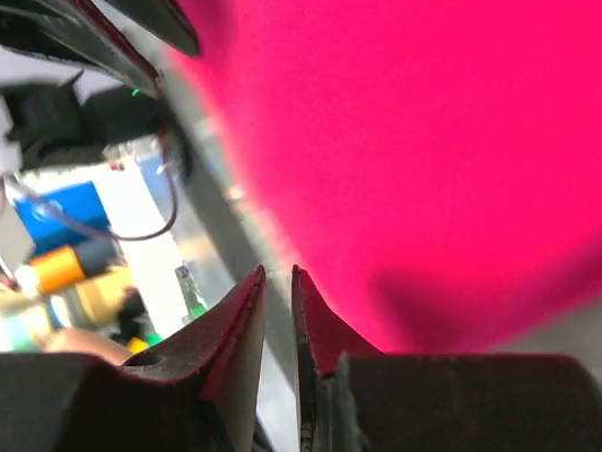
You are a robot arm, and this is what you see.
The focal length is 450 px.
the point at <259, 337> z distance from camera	13.2 cm
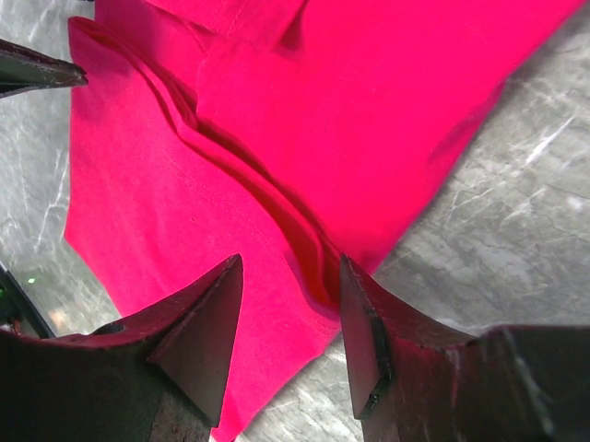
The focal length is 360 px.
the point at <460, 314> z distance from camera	14.3 cm
